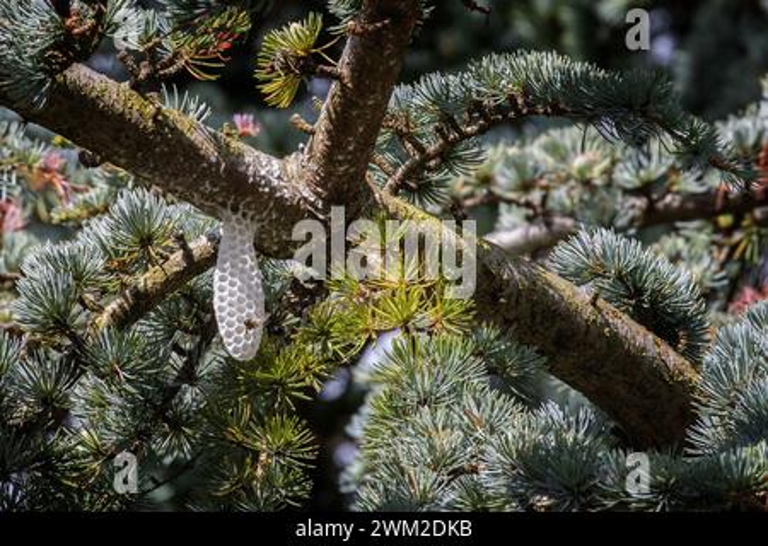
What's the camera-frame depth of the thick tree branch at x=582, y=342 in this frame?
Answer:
It's 892 mm away.
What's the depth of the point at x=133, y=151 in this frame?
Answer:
It's 806 mm away.
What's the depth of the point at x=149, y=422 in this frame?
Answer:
It's 854 mm away.
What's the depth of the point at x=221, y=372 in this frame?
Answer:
It's 870 mm away.
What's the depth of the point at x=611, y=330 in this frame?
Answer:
It's 896 mm away.
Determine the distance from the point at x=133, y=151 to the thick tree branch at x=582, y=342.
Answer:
It's about 254 mm.
